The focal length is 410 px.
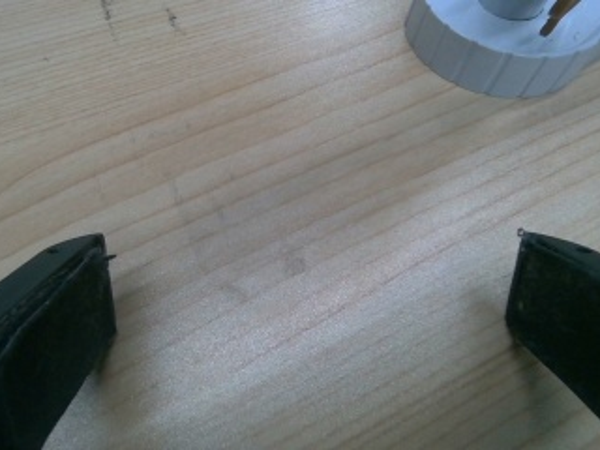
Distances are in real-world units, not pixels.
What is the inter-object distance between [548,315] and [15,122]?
0.484 ft

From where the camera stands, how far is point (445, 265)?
0.106 meters

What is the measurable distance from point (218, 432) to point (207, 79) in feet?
0.337

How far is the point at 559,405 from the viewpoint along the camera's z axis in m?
0.093

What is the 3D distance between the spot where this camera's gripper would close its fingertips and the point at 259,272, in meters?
0.016

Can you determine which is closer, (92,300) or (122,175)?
(92,300)

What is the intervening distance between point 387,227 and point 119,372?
0.246ft

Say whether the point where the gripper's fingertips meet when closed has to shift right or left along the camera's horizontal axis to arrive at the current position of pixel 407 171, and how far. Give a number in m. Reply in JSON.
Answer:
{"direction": "right", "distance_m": 0.030}

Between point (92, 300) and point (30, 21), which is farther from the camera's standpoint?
point (30, 21)

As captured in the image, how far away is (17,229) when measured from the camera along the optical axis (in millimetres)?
102

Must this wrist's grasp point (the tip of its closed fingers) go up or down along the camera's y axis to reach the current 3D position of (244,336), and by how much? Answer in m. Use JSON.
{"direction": "down", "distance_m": 0.019}

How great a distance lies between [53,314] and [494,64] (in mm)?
132

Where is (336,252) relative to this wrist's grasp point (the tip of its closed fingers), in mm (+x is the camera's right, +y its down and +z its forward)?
(9, -1, -8)

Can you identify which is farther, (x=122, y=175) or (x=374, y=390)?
(x=122, y=175)

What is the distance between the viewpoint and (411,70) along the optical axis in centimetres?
13.7

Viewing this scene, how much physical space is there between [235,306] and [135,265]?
0.028 metres

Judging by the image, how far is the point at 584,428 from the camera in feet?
0.299

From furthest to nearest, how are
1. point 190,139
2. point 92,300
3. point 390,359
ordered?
1. point 190,139
2. point 390,359
3. point 92,300

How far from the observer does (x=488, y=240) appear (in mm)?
110

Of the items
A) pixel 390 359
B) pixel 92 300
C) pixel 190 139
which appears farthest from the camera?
pixel 190 139

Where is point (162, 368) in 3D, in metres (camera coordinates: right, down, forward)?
(-0.031, 0.033, 0.090)

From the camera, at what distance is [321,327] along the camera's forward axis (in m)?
0.097

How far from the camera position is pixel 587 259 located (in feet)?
0.250

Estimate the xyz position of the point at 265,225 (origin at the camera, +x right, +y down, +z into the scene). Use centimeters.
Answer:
(-0.9, 0.0, 10.8)

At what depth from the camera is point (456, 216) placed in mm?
113

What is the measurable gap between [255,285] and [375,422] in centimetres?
4.0

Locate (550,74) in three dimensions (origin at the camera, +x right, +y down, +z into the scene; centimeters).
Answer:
(7.5, -4.5, 12.8)
